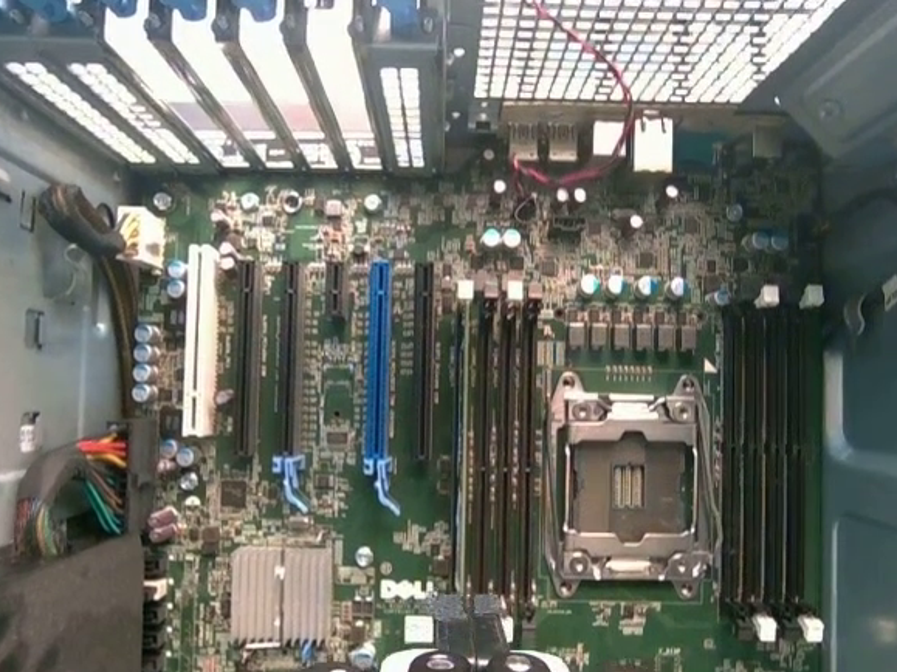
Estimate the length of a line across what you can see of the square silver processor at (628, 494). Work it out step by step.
Physical size ≈ 8.4 cm
Opposite edges: (627, 579), (630, 394)
Size in pixels = √((630 − 627)² + (579 − 394)²) = 185 px
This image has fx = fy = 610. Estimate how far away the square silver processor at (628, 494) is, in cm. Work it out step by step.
Distance = focal length × physical size / size in pixels = 610 × 8.4 / 185 = 27.7 cm
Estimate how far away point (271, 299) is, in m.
0.287
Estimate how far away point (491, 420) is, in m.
0.282
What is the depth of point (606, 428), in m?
0.275
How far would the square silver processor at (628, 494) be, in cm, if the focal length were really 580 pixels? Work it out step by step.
Distance = focal length × physical size / size in pixels = 580 × 8.4 / 185 = 26.3 cm
